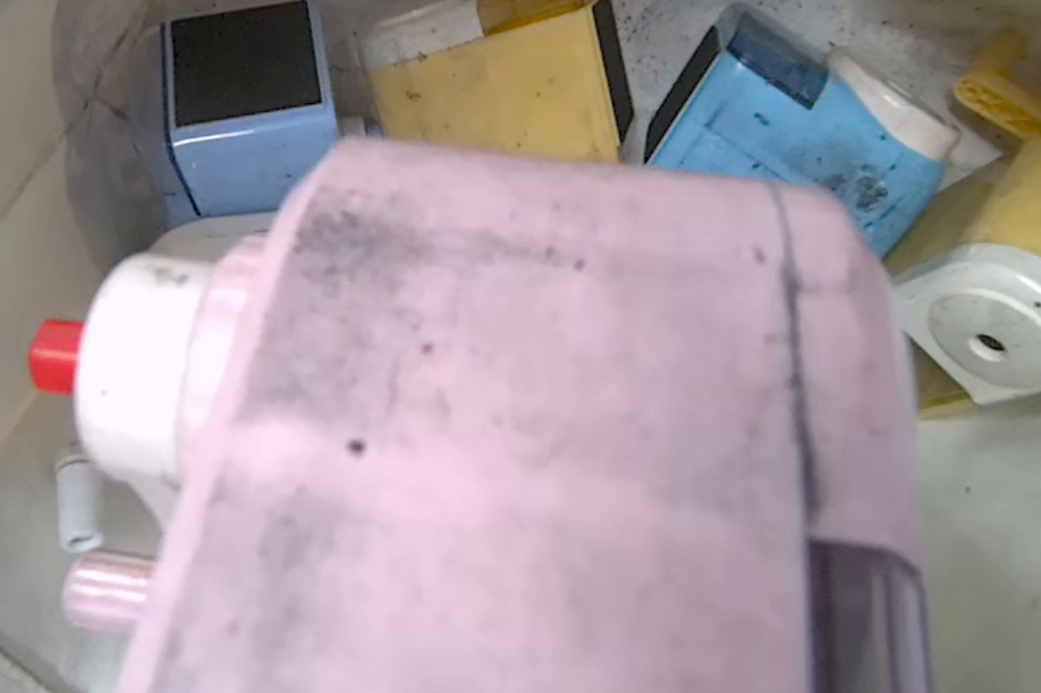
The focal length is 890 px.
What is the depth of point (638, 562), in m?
0.06
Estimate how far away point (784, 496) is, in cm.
6.7
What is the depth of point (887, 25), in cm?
28.5
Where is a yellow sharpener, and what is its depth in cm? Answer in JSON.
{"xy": [496, 69], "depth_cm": 27.7}
